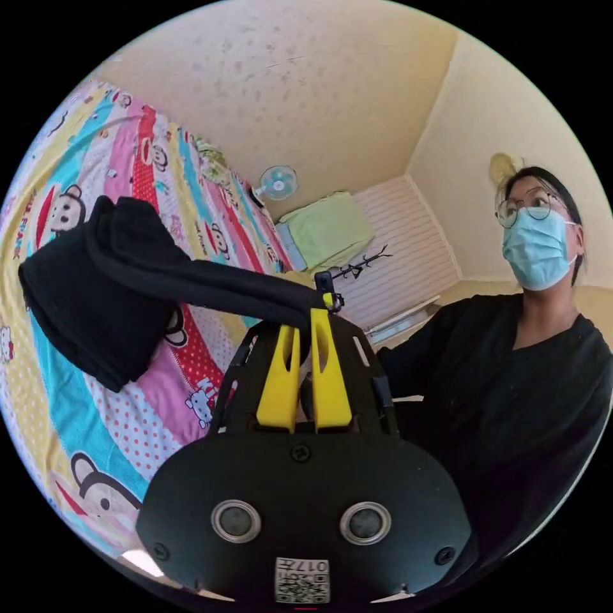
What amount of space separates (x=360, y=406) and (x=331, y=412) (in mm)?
12

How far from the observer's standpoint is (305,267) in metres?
2.01

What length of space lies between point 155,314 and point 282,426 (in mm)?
317

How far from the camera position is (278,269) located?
42.63 inches

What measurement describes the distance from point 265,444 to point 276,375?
0.03m

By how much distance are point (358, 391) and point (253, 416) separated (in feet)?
0.14

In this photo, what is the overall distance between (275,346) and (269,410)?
34mm

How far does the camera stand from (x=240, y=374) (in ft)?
0.25

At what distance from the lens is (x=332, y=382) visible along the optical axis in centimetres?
7.4

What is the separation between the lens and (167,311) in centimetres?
27.4

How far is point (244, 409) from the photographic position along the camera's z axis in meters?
0.06

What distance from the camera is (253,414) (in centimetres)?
6.2

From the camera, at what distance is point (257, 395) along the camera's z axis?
68 millimetres

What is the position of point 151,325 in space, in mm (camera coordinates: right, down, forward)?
(-267, 23, 228)

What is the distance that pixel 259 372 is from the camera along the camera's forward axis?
78 millimetres

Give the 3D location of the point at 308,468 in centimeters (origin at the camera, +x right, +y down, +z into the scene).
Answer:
(-0.1, 4.6, 4.2)

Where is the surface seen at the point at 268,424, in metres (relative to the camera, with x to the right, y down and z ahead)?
(-0.016, 0.043, 0.060)
